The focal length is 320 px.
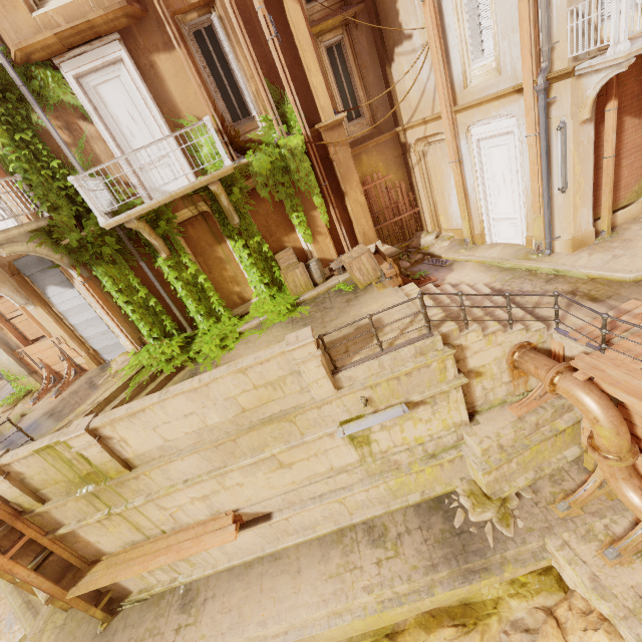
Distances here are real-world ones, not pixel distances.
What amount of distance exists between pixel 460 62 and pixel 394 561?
44.3 feet

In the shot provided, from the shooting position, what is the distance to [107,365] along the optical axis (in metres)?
11.4

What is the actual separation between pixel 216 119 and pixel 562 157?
9195 millimetres

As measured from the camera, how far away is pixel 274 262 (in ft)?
35.9

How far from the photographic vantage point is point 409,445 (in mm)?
8070

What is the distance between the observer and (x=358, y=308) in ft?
29.8

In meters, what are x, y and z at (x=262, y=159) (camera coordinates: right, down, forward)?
(-1.72, -4.71, 9.38)

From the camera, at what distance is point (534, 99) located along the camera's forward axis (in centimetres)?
787

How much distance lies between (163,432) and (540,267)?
35.4ft

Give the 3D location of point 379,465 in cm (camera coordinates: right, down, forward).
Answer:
(150, 370, 819)

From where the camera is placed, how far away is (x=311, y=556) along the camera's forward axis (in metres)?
8.49

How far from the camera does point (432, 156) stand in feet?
38.8

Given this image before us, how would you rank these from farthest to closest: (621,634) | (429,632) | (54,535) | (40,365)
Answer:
(40,365)
(54,535)
(429,632)
(621,634)

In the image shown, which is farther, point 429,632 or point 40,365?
point 40,365

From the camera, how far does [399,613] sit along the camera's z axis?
7598 millimetres

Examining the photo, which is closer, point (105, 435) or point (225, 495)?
point (105, 435)

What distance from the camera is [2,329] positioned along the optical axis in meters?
11.2

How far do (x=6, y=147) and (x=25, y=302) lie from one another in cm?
454

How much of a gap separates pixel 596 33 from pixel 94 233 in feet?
43.6

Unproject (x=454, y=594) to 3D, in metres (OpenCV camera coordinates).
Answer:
(3.11, 6.34, 7.45)

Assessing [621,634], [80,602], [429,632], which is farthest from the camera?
[80,602]

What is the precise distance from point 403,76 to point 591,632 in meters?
14.0

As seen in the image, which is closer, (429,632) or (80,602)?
(429,632)
